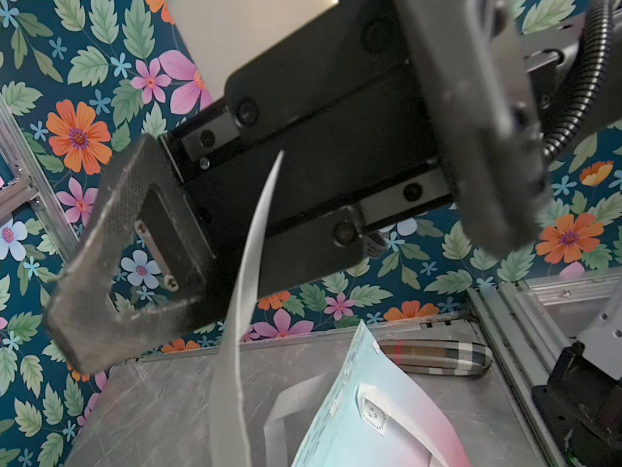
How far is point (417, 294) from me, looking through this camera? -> 0.809 metres
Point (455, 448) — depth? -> 0.425 metres
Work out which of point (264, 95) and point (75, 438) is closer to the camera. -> Point (264, 95)
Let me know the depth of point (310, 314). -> 0.821 metres
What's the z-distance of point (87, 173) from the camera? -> 0.675 metres
